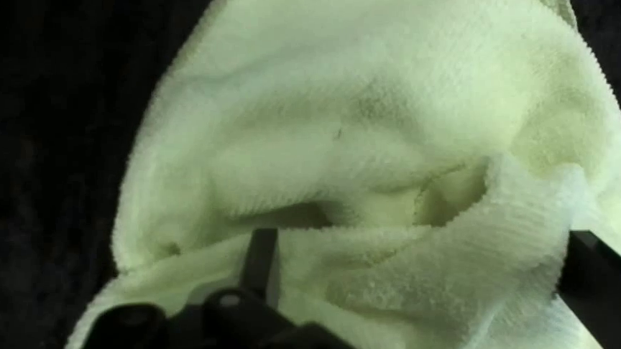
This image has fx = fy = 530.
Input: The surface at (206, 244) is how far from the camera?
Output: 164 millimetres
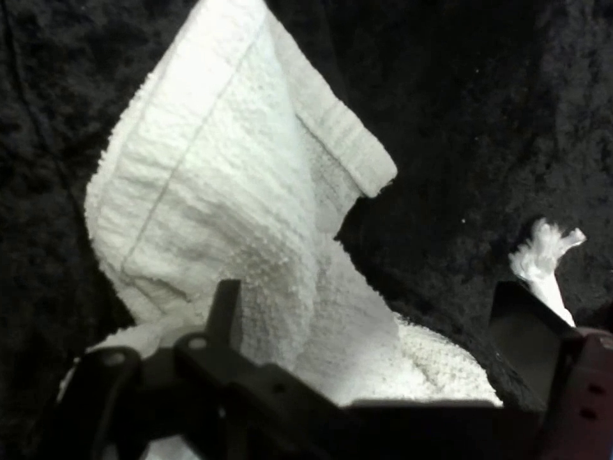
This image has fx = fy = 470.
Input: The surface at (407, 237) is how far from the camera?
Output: 194 millimetres
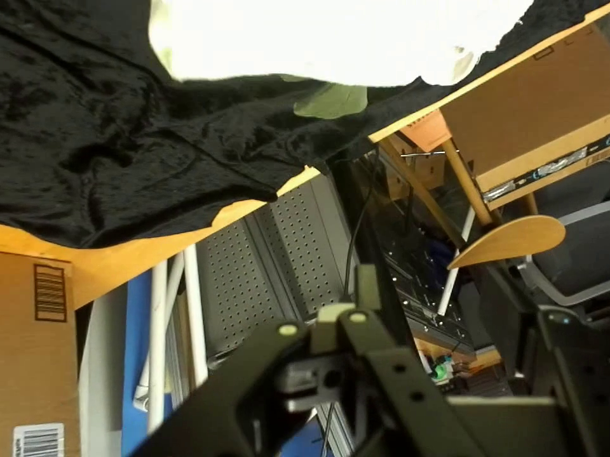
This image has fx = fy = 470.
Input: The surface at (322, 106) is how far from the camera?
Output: 480 millimetres
